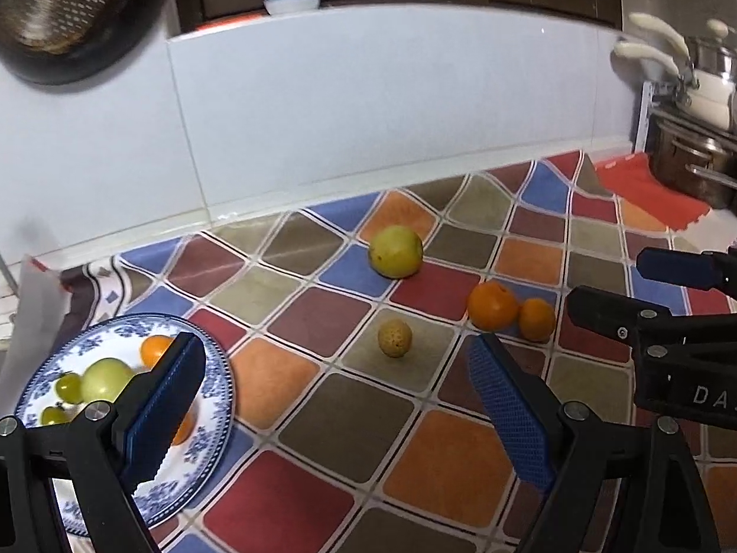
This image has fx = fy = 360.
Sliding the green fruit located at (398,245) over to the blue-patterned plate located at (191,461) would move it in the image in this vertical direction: down.
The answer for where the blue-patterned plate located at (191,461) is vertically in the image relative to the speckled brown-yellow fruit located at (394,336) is down.
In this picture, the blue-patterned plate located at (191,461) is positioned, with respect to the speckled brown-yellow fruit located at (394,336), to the left.
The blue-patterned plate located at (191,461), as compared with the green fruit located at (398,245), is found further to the left in the image.
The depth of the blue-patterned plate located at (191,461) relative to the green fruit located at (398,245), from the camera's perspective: closer.
